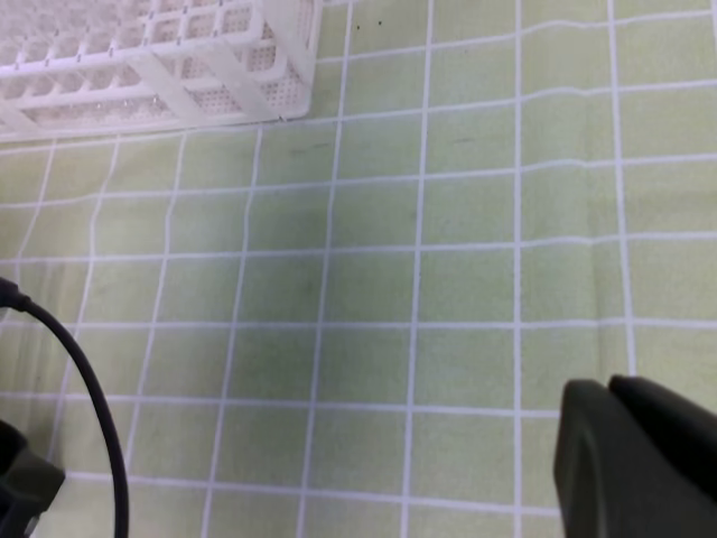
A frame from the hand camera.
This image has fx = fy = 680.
<question>Camera-to-pixel column 285, row 487 range (cm)? A rough figure will do.</question>
<answer>32 centimetres</answer>
<question>Camera distance of pixel column 347, row 74 (cm)? A rough figure will do.</question>
<answer>38 centimetres</answer>
<question>How far would I have to move to get from pixel column 285, row 487 to pixel column 429, row 267 in a straight line (cm)? A rough figure will do.</question>
<answer>12 centimetres</answer>
